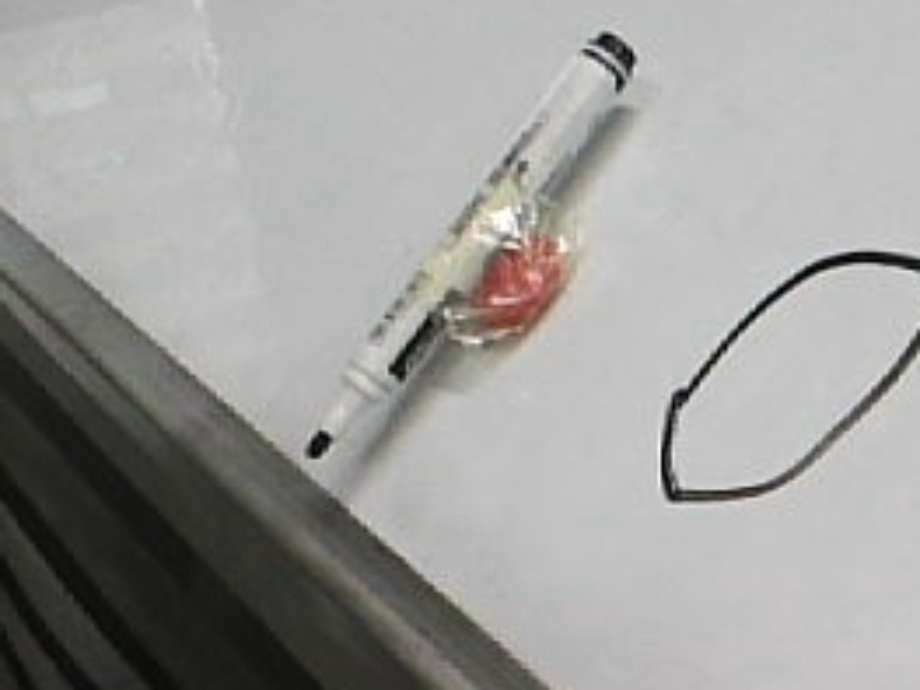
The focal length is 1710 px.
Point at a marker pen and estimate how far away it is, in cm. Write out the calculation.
Pixel: (596, 75)
Edge pixels: (317, 458), (623, 44)
Apparent size = √((623 − 317)² + (458 − 44)²) = 515 px
Actual size ≈ 13.5 cm
Depth = focal length × actual size ÷ apparent size = 1710 × 13.5 ÷ 515 = 44.8 cm
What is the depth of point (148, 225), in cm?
60.4
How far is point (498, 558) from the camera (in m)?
0.421
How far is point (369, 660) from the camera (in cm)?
43.9
